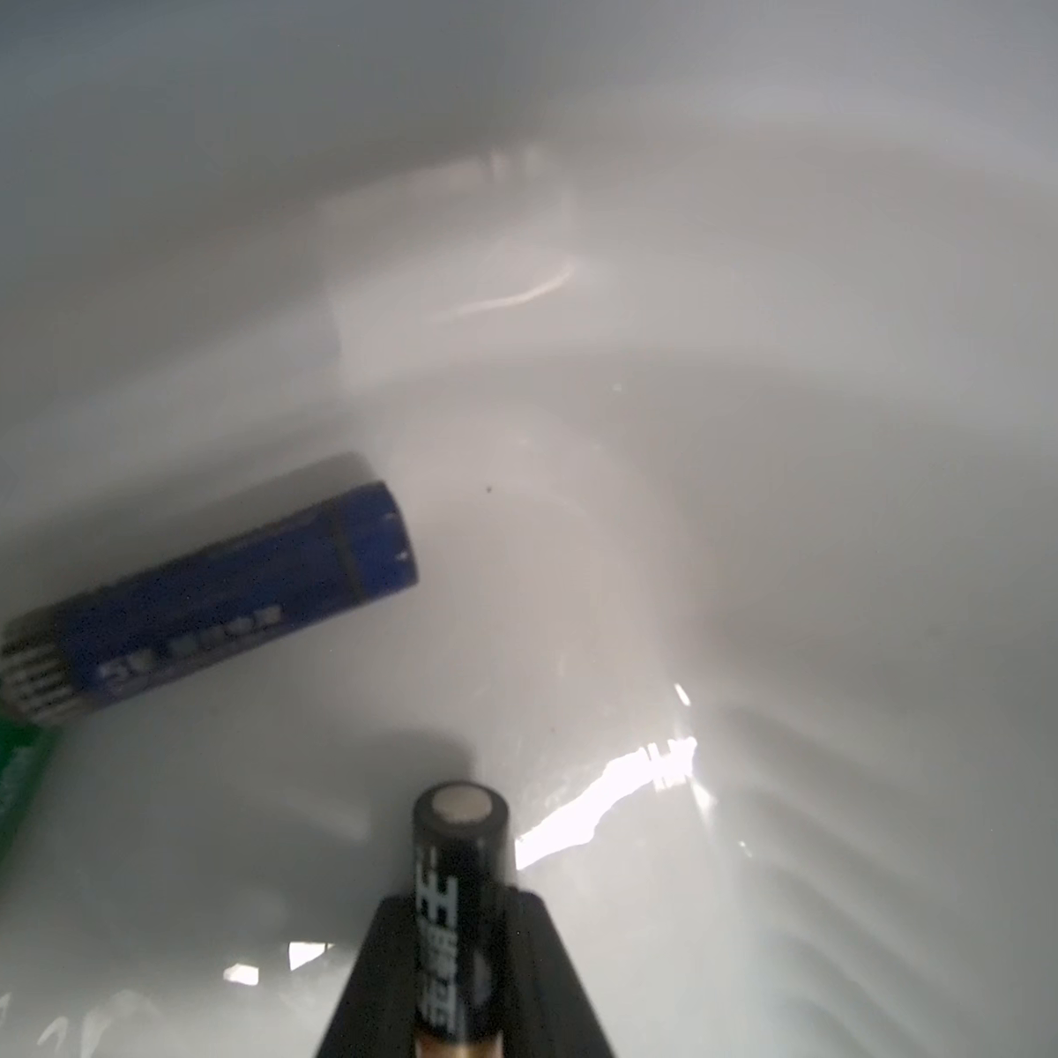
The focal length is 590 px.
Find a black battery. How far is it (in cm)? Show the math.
Pixel: (462, 843)
Edges: (417, 919), (503, 919)
Size in the image = 503 − 417 = 86 px
Physical size ≈ 1.2 cm
Depth = focal length × physical size / size in the image = 590 × 1.2 / 86 = 8.2 cm
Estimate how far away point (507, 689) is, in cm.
8.7
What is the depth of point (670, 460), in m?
0.080
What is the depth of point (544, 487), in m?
0.080
